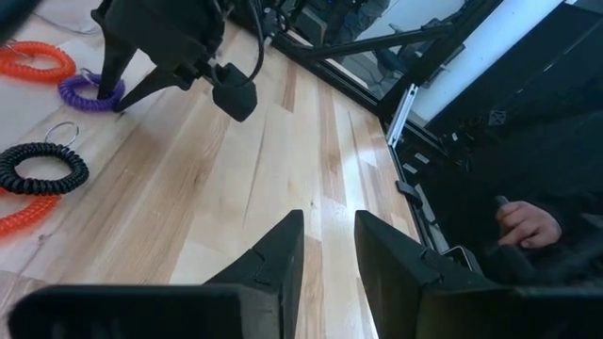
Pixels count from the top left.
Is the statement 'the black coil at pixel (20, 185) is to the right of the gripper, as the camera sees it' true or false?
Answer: False
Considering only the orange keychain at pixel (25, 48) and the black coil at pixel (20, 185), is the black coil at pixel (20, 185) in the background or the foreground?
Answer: The foreground
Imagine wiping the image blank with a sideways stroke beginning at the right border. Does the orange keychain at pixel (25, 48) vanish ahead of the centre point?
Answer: No
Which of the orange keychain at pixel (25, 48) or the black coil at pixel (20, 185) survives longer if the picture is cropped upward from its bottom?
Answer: The orange keychain
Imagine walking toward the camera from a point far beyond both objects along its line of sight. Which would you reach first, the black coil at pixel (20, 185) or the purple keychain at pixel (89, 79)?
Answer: The purple keychain
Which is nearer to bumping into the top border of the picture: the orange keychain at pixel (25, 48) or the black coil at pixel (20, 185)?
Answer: The orange keychain
